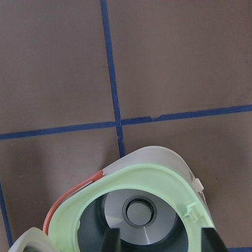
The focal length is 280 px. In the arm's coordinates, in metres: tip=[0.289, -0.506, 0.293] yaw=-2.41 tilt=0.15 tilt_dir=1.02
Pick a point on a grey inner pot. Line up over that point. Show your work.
Grey inner pot: pixel (138, 212)
Where the gripper would land: (169, 182)
Gap right in the picture ~ -0.052 m
Gap up in the picture ~ -0.082 m
Picture right, in the arm's axes = (cos(yaw), sin(yaw)) = (cos(-2.41), sin(-2.41)) = (-0.744, -0.668)
Picture up, in the arm's axes = (-sin(yaw), cos(yaw)) = (0.668, -0.744)
Move = gap right * picture right + gap up * picture up = -0.052 * (-0.744, -0.668) + (-0.082) * (0.668, -0.744) = (-0.016, 0.096) m
New position = tip + move = (0.289, -0.506) + (-0.016, 0.096) = (0.273, -0.410) m
Length of the move = sqrt((-0.016)**2 + 0.096**2) = 0.097 m
Lined up before the move (within 0.02 m)? 0.097 >= 0.02, so no
